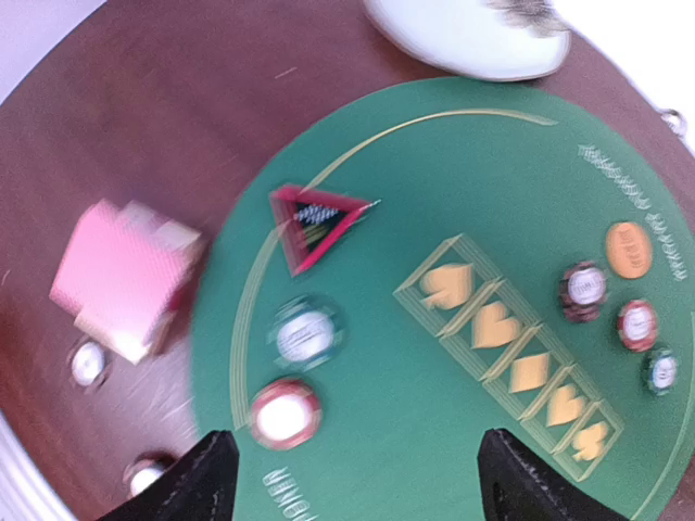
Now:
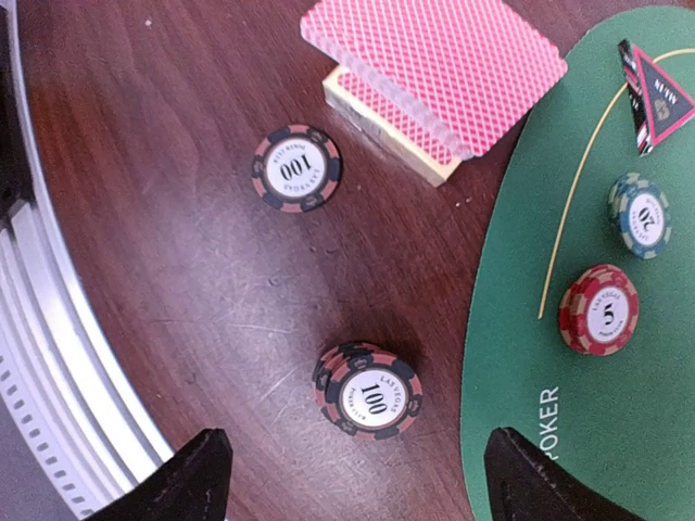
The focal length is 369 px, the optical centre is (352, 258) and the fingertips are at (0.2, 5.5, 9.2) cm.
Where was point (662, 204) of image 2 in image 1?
[328, 314]
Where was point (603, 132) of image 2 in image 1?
[269, 269]
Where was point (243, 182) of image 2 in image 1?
[65, 381]
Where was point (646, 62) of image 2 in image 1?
[288, 200]
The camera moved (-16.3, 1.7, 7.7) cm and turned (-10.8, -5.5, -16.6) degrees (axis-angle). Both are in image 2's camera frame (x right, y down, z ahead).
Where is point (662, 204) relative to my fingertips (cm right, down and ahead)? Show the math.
In image 1: (328, 314)
Lens distortion: too large to triangulate
Depth ≈ 14.4 cm
Right of the camera ≈ 16.2 cm
Down from the camera ≈ -2.8 cm
From the fingertips = (right, down, depth) − fingertips = (16.2, -2.8, 14.4) − (0.2, 5.5, 9.2) = (16.0, -8.3, 5.2) cm
Between the fingers? no
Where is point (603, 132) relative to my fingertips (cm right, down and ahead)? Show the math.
In image 1: (269, 269)
Lens distortion: too large to triangulate
Depth ≈ 15.4 cm
Right of the camera ≈ 13.1 cm
Down from the camera ≈ -6.5 cm
From the fingertips = (right, down, depth) − fingertips = (13.1, -6.5, 15.4) − (0.2, 5.5, 9.2) = (12.9, -12.0, 6.2) cm
Between the fingers? no
